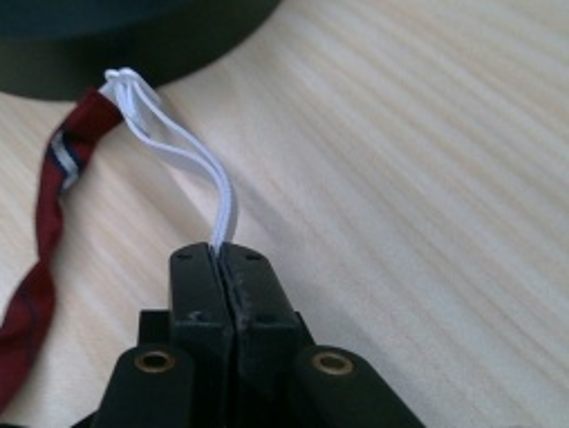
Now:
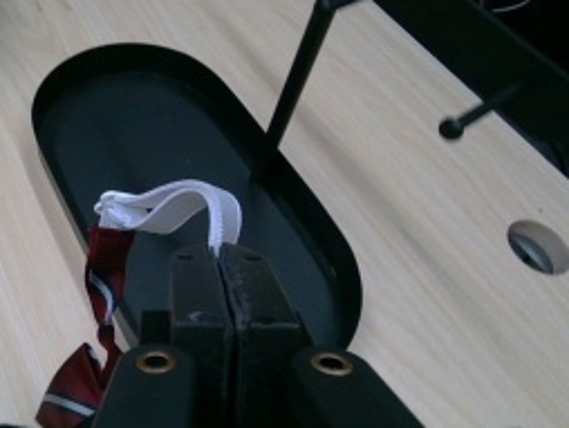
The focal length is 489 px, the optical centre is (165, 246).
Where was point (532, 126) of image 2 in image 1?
out of view
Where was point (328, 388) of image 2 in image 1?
on the gripper
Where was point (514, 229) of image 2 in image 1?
out of view
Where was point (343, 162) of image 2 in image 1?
out of view
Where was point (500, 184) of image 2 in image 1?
out of view
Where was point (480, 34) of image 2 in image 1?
out of view
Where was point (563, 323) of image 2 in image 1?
out of view
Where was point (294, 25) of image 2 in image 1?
out of view
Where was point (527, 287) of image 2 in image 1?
out of view
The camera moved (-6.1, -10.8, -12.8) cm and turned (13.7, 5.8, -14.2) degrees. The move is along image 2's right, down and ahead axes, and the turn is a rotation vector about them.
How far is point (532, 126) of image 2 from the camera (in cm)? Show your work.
In image 1: out of view, so can't triangulate
Depth by eye: about 17.9 cm
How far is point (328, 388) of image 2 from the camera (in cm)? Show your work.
In image 1: it moves with the camera, so can't triangulate
Depth by eye: about 6.5 cm
